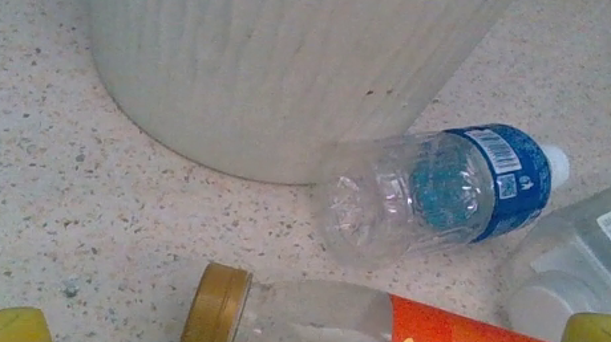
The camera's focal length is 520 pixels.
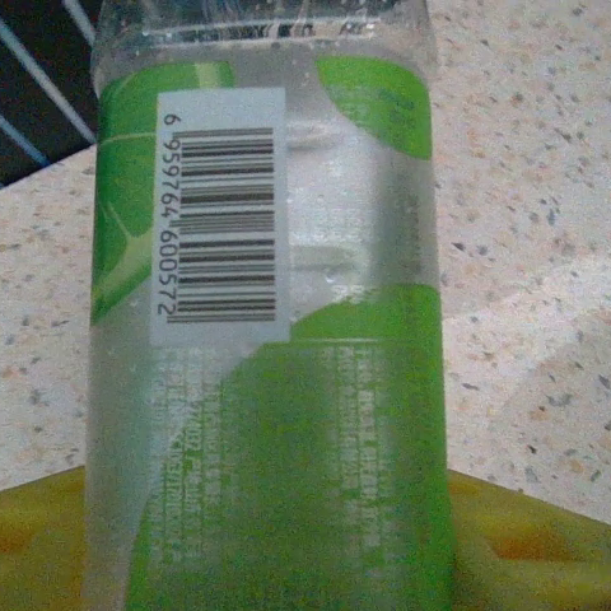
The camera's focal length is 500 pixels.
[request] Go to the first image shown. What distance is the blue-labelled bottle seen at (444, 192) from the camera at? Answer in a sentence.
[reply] The picture puts the blue-labelled bottle seen at (444, 192) at a depth of 251mm.
